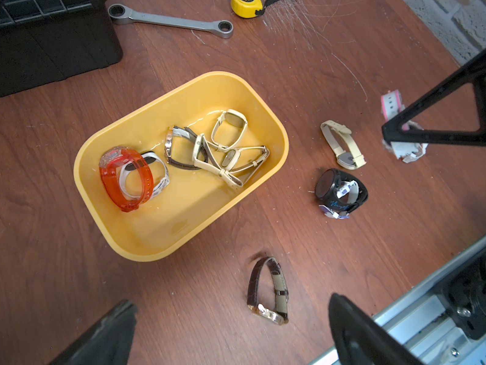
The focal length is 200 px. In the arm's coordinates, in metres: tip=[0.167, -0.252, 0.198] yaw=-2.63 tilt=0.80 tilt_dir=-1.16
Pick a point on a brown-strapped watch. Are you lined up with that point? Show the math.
Brown-strapped watch: pixel (269, 291)
Where the gripper would land if lowered vertically: (221, 274)
Error right in the picture ≈ 0.065 m
Error up in the picture ≈ -0.019 m
Picture right, in the arm's axes = (cos(yaw), sin(yaw)) = (cos(-2.63), sin(-2.63)) = (-0.872, -0.490)
Picture up, in the arm's axes = (-sin(yaw), cos(yaw)) = (0.490, -0.872)
Move = error right × picture right + error up × picture up = 0.065 × (-0.872, -0.490) + (-0.019) × (0.490, -0.872) = (-0.066, -0.015) m
New position = tip + move = (0.167, -0.252) + (-0.066, -0.015) = (0.101, -0.267) m
Length of the move = √((-0.066)² + (-0.015)²) = 0.068 m
Lined up (within 0.02 m)? 0.068 ≥ 0.02, so no
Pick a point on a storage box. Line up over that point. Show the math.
Storage box: pixel (187, 202)
Where the gripper would land if lowered vertically: (221, 274)
Error right in the picture ≈ -0.051 m
Error up in the picture ≈ 0.091 m
Picture right, in the arm's axes = (cos(yaw), sin(yaw)) = (cos(-2.63), sin(-2.63)) = (-0.872, -0.490)
Picture up, in the arm's axes = (-sin(yaw), cos(yaw)) = (0.490, -0.872)
Move = error right × picture right + error up × picture up = -0.051 × (-0.872, -0.490) + 0.091 × (0.490, -0.872) = (0.089, -0.054) m
New position = tip + move = (0.167, -0.252) + (0.089, -0.054) = (0.256, -0.306) m
Length of the move = √(0.089² + (-0.054)²) = 0.104 m
Lined up before the move (within 0.02 m)? 0.104 ≥ 0.02, so no
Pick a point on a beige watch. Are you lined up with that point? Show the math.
Beige watch: pixel (343, 147)
Where the gripper would land if lowered vertically: (221, 274)
Error right in the picture ≈ 0.200 m
Error up in the picture ≈ 0.183 m
Picture right, in the arm's axes = (cos(yaw), sin(yaw)) = (cos(-2.63), sin(-2.63)) = (-0.872, -0.490)
Picture up, in the arm's axes = (-sin(yaw), cos(yaw)) = (0.490, -0.872)
Move = error right × picture right + error up × picture up = 0.200 × (-0.872, -0.490) + 0.183 × (0.490, -0.872) = (-0.085, -0.258) m
New position = tip + move = (0.167, -0.252) + (-0.085, -0.258) = (0.082, -0.510) m
Length of the move = √((-0.085)² + (-0.258)²) = 0.272 m
Lined up (within 0.02 m)? 0.272 ≥ 0.02, so no
